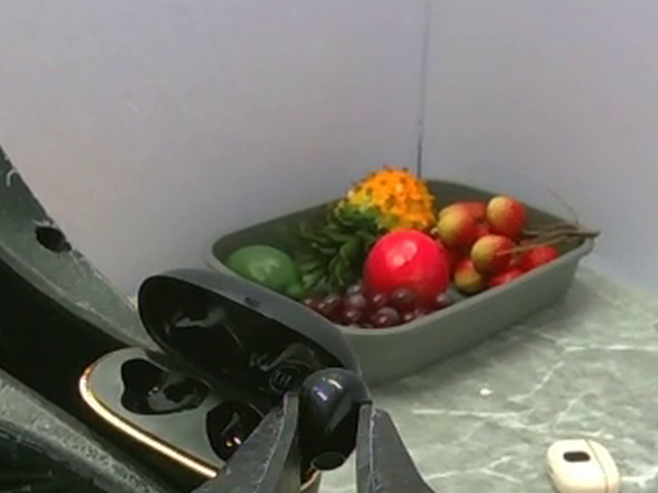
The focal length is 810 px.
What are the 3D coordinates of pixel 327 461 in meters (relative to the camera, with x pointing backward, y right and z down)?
(-0.143, 0.000, 0.039)

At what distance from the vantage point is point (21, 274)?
18.8cm

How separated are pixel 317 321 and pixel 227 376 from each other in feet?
0.08

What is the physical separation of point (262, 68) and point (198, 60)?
7.6 cm

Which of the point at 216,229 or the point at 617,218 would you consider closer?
the point at 617,218

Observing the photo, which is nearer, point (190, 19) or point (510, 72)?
point (190, 19)

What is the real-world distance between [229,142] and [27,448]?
72.3 cm

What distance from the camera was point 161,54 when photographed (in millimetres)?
789

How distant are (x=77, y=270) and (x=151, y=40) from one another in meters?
0.62

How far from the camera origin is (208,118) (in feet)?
2.76

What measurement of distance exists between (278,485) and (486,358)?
2.027 feet

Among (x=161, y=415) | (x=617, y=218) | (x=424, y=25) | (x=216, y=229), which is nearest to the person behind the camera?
(x=161, y=415)

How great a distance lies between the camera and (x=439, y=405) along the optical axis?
63.6cm

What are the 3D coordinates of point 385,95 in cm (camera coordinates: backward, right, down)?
(-97.4, 6.7, -17.6)

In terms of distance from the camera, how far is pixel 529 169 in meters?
0.91

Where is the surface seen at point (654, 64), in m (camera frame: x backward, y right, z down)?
(-0.762, 0.304, -0.169)

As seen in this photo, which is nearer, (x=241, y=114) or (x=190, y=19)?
(x=190, y=19)

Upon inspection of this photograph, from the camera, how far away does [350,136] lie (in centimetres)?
96.2

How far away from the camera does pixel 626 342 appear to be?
73.4 centimetres

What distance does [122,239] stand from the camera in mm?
823

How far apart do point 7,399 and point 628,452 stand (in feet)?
1.72

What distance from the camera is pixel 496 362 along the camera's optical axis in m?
0.70

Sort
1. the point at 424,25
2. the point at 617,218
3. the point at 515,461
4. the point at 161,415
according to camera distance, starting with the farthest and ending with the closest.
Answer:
the point at 424,25 → the point at 617,218 → the point at 515,461 → the point at 161,415
